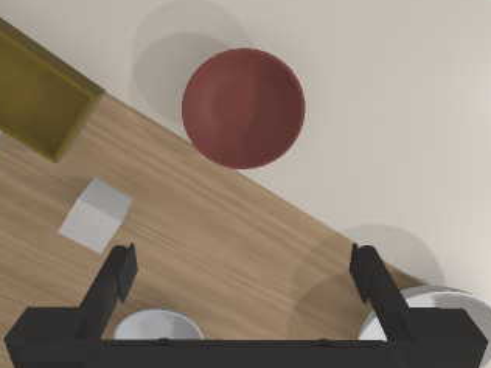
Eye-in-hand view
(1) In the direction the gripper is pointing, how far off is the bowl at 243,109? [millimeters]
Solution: 227mm
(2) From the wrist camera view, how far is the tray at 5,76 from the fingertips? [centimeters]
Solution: 30.8cm
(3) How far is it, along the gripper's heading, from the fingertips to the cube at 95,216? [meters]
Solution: 0.184m
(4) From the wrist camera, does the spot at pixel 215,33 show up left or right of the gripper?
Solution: Left
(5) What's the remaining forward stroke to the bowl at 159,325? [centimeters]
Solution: 23.0cm
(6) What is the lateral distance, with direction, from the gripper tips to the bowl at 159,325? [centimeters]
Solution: 10.2cm left
